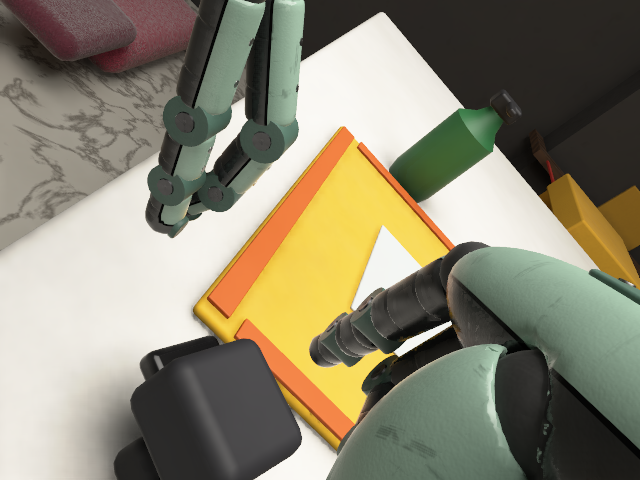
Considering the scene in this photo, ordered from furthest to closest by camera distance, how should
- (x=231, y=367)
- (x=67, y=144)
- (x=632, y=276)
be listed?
(x=632, y=276)
(x=67, y=144)
(x=231, y=367)

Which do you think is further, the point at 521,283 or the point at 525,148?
the point at 525,148

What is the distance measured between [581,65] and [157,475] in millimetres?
2260

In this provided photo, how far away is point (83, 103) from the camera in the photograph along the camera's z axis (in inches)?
60.05

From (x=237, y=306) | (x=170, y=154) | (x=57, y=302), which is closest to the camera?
(x=170, y=154)

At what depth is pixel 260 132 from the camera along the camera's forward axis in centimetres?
15.5

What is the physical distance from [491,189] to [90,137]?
103.9cm

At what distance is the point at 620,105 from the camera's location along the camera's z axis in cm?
192.4

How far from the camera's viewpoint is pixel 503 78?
2179 millimetres

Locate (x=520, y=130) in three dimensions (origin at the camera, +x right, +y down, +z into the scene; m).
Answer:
(0.808, -0.441, 2.251)

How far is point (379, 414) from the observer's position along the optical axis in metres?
0.083

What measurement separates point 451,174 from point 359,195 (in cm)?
14.6

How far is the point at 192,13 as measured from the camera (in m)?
2.001

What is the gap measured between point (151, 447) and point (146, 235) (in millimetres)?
148

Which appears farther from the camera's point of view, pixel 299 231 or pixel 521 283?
pixel 299 231

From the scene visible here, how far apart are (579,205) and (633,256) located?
789 millimetres

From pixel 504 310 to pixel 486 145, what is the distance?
0.577m

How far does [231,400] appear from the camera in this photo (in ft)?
0.722

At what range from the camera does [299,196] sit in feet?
1.548

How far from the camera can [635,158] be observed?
1.989 metres

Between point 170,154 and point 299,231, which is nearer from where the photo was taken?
point 170,154

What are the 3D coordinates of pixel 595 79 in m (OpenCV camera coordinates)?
(1.034, -0.602, 2.097)

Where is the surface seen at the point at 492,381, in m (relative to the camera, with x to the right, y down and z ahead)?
(0.023, 0.019, 0.075)
